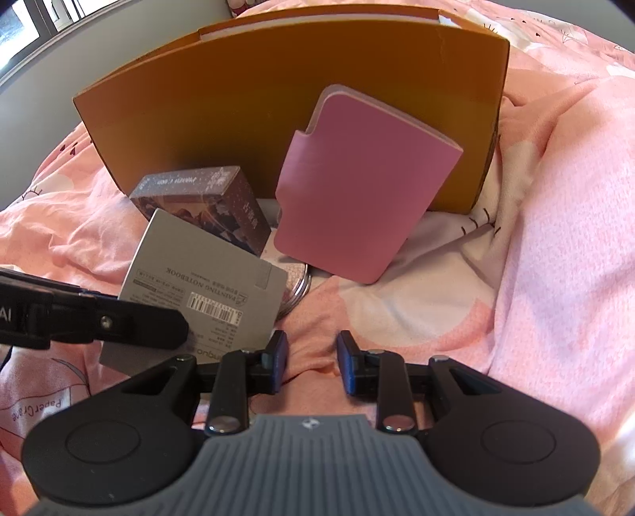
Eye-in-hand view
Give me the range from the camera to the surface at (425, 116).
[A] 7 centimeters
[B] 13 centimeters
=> B
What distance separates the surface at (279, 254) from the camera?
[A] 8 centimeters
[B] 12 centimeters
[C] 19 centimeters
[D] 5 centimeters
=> C
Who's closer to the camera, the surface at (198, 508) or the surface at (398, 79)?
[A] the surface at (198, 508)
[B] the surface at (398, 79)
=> A
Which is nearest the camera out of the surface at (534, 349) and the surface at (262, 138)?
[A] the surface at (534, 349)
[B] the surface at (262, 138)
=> A
